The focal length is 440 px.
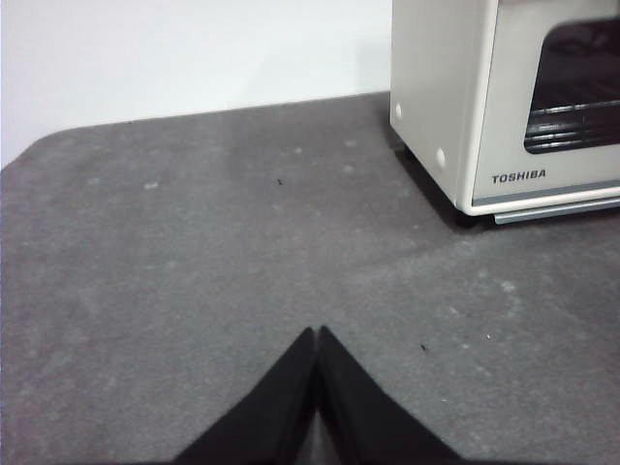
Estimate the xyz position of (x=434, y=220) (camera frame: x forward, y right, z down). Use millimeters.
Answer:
(383, 102, -11)

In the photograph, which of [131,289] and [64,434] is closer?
[64,434]

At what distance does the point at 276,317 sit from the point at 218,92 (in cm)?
47.7

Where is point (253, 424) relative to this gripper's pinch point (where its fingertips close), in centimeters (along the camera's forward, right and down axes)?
(-4.7, -1.2, 0.3)

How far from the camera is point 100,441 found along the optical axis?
0.233m

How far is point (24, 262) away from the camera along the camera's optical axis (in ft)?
1.246

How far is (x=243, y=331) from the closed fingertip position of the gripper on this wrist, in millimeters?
179

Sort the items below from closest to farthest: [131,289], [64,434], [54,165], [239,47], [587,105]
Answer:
[64,434] < [587,105] < [131,289] < [54,165] < [239,47]

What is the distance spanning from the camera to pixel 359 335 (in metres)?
0.280

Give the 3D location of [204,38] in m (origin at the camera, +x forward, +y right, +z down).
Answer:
(0.629, -0.160, -0.277)

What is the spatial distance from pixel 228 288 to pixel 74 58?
0.490m

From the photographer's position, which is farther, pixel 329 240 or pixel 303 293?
pixel 329 240

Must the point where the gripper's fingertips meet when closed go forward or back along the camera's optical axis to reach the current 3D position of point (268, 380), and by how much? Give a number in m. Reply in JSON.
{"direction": "back", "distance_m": 0.031}

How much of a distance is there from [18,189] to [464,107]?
487 mm

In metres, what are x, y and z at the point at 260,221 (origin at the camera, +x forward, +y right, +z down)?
(0.406, -0.053, -0.011)

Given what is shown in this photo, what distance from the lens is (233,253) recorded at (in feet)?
1.200

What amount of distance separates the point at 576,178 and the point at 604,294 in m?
0.091

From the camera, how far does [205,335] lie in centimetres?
29.1

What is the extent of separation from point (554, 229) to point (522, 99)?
12.3 centimetres

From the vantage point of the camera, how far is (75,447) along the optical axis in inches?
9.13

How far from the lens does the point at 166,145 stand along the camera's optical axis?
585mm

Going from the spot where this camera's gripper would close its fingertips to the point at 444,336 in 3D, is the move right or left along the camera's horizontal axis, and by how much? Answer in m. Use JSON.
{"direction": "right", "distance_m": 0.078}

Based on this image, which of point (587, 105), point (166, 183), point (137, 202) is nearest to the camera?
point (587, 105)

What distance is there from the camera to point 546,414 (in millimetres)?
226

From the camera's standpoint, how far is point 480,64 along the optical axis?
0.896 feet

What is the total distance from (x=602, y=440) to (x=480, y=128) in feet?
0.635

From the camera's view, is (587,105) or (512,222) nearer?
(587,105)
